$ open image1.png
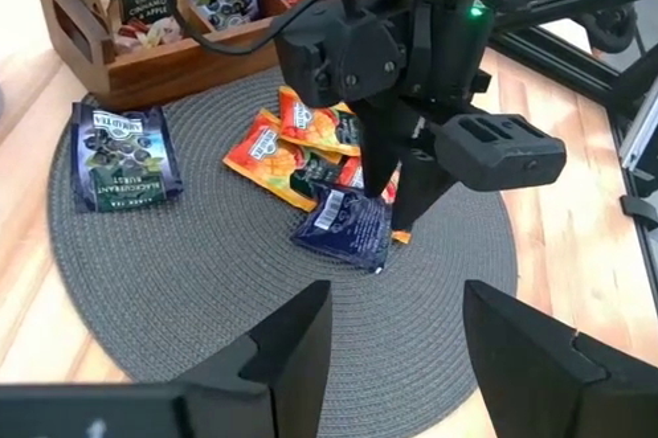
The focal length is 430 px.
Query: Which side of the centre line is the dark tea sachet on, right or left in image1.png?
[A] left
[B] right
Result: [A] left
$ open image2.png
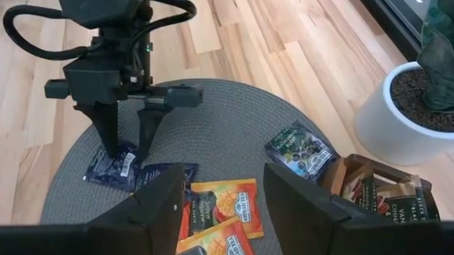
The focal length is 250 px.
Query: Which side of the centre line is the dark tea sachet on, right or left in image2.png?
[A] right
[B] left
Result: [A] right
